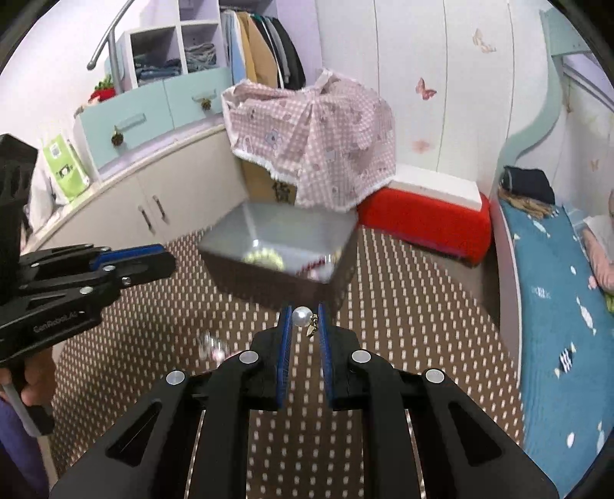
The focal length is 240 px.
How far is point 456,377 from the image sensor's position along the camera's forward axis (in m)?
0.16

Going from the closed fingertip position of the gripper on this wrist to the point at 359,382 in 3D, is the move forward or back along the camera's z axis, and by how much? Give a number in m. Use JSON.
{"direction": "back", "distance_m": 0.060}

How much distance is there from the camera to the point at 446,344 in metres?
0.18

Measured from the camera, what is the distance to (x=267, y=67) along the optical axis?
3.066ft

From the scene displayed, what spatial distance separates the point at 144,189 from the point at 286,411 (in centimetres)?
85.8

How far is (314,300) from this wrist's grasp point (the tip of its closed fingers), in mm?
67

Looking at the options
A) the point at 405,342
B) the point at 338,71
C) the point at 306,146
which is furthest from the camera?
the point at 338,71

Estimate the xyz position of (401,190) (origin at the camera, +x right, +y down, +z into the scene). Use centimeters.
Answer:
(51.5, -34.0, 112.9)

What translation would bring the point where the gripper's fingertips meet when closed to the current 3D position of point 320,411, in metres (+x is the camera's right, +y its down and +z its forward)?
(0.013, 0.085, 0.029)

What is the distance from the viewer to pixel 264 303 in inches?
9.26

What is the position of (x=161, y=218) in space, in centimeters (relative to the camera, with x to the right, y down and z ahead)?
(-54.5, -14.4, 79.8)

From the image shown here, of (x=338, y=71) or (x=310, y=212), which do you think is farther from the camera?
(x=338, y=71)

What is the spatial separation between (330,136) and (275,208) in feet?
2.12

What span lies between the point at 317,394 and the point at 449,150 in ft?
4.79

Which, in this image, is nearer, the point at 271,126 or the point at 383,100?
the point at 271,126

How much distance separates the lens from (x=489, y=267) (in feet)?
3.61

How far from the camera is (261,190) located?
1.10 metres

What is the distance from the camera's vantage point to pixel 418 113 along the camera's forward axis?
1.07 m

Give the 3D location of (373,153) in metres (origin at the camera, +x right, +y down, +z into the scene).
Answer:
(0.353, -0.509, 1.067)

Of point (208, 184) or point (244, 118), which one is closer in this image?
point (244, 118)

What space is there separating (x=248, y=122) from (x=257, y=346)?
985 mm

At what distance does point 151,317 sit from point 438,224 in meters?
1.25

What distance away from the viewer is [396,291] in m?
0.24

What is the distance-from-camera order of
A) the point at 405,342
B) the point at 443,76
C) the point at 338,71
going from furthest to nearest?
the point at 338,71
the point at 443,76
the point at 405,342

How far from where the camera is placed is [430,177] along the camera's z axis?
1.15 meters

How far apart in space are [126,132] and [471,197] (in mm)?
1573

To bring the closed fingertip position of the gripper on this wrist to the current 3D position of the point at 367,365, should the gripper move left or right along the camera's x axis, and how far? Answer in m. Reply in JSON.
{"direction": "right", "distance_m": 0.021}
